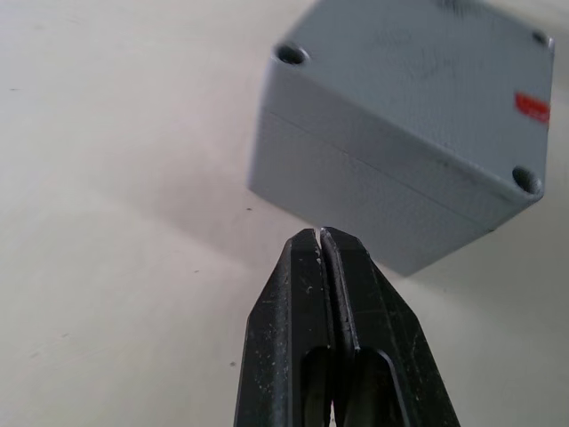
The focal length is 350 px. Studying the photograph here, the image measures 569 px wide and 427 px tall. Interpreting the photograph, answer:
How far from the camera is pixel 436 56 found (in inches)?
4.05

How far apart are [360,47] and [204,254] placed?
0.081 metres

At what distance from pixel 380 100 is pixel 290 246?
0.043 metres

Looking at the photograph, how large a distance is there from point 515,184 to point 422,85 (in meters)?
0.035

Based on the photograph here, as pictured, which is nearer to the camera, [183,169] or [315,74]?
[315,74]

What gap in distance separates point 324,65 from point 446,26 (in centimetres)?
5.4

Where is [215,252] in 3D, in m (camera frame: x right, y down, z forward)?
(-0.025, 0.014, 0.122)

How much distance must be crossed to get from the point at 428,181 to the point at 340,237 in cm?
3.0

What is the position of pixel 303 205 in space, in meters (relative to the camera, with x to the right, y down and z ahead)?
(0.006, -0.002, 0.128)

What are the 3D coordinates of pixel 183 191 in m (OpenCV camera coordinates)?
(-0.038, -0.008, 0.130)

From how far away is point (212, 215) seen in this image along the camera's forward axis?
128 mm

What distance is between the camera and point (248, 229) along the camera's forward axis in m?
0.129

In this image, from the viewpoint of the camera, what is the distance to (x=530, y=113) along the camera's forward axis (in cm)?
10.0

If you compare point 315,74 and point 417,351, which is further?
point 315,74

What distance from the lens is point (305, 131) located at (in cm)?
9.9

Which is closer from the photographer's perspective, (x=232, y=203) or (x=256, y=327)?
(x=256, y=327)

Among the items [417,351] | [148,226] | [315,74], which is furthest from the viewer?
[148,226]

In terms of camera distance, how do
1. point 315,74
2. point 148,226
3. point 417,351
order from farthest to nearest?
1. point 148,226
2. point 315,74
3. point 417,351

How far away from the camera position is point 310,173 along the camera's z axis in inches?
4.38

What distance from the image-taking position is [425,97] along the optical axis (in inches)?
3.62

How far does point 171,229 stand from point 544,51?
145 millimetres

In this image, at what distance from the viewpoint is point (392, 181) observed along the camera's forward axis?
0.098 m

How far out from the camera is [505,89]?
10.3cm
